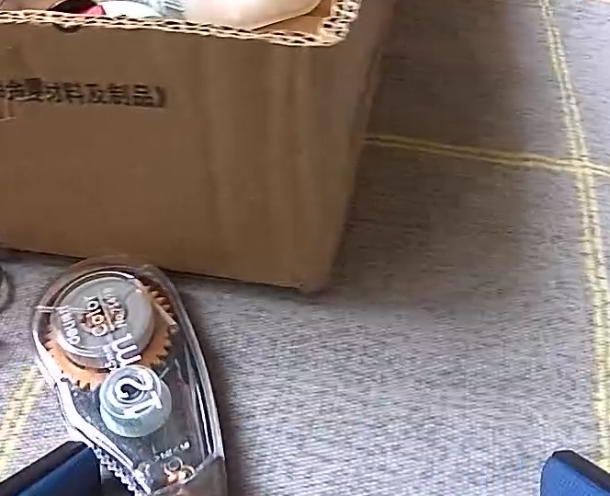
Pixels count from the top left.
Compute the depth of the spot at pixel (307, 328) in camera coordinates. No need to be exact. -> 18 centimeters
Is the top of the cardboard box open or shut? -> The top of the cardboard box is open.
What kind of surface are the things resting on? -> They are resting on a grey fabric surface with yellow stitched lines.
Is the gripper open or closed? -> The gripper is open.
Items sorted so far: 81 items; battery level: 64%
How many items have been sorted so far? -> So far, 81 items have been sorted.
